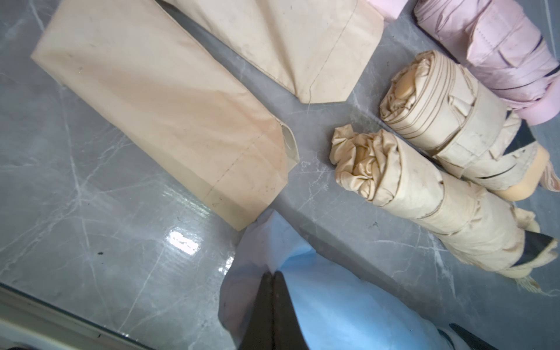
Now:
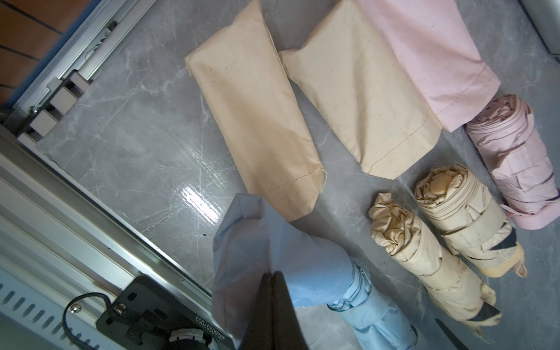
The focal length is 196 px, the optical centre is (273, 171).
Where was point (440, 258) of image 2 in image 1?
[440, 182]
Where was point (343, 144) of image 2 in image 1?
[266, 75]
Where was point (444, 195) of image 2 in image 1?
[413, 93]
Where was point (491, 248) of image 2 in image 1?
[504, 152]
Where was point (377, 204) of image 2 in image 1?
[335, 140]
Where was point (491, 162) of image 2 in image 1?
[461, 49]
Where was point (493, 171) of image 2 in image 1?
[469, 56]
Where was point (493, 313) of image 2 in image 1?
[544, 242]
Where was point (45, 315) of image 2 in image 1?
out of view
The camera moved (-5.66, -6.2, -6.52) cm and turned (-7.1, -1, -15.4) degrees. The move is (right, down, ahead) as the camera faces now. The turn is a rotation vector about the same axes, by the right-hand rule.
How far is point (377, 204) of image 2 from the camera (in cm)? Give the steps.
Match in image 1: (335, 140)
Lens distortion: small
Corrected for the turn = (335, 140) rotated by (7.1, 1, 15.4) degrees = (350, 133)
Disparity in y = 133 - 204 = -71 px
Pixels from centre = 133 - 171 = -38 px
Depth = (focal length × move down - pixels from centre × move ahead) / disparity = (196 × (-6.2) - (-38) × (-6.52)) / (-71) = (-1215.2 - 247.76) / (-71) = -1462.96 / (-71) = 20.6 cm
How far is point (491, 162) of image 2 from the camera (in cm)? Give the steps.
Match in image 1: (461, 49)
Lens distortion: small, but non-square pixels can throw off triangulation
Estimated depth ≈ 22.1 cm
